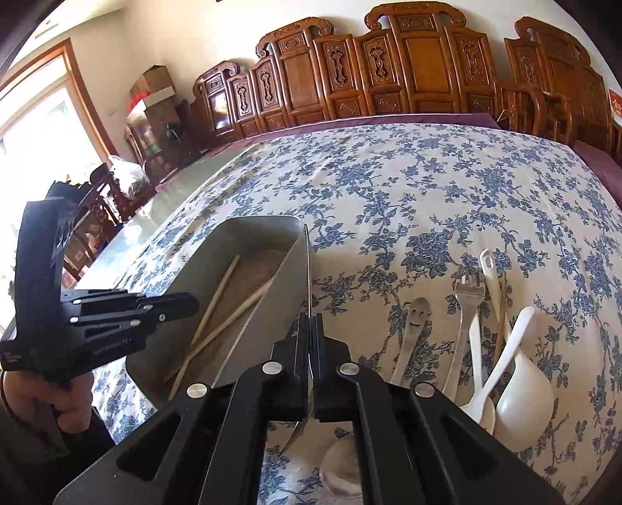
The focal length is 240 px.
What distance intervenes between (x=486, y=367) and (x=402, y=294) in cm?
9.8

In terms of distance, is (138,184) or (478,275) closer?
(478,275)

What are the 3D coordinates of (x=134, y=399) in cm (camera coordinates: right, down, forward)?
(-20.3, 15.9, 18.7)

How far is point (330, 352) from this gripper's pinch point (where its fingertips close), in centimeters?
3.9

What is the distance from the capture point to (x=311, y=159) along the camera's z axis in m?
0.475

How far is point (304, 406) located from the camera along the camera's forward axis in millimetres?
68

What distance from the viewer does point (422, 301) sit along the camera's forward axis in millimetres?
185

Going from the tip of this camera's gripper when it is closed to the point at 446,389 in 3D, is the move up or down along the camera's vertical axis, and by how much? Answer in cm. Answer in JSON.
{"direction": "down", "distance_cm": 5.3}

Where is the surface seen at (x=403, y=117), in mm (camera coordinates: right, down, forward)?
(425, -655, 883)

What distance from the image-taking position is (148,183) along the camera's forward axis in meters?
1.492

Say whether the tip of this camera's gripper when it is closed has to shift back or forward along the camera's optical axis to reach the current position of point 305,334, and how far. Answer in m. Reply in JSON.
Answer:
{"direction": "back", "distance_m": 0.026}

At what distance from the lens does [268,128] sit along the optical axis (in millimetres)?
1369

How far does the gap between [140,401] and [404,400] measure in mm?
272

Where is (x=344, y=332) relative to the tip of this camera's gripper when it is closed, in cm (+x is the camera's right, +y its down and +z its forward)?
(2.7, 2.2, 6.1)

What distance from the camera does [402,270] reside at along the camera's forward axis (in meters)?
0.214

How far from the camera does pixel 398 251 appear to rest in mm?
232

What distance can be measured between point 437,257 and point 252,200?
0.321 metres

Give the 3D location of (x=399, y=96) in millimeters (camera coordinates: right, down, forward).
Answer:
(443, -822, 915)

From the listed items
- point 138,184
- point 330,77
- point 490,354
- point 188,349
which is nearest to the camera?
point 490,354

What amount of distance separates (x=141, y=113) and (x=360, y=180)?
2.003 metres

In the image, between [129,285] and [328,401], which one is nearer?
[328,401]

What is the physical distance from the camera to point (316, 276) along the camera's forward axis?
24.3cm

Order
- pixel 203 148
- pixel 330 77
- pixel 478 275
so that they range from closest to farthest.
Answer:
1. pixel 478 275
2. pixel 330 77
3. pixel 203 148

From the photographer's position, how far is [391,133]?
18.50 inches

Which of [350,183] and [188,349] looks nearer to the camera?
[188,349]

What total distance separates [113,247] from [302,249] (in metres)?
0.726

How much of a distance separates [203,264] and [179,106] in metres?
2.123
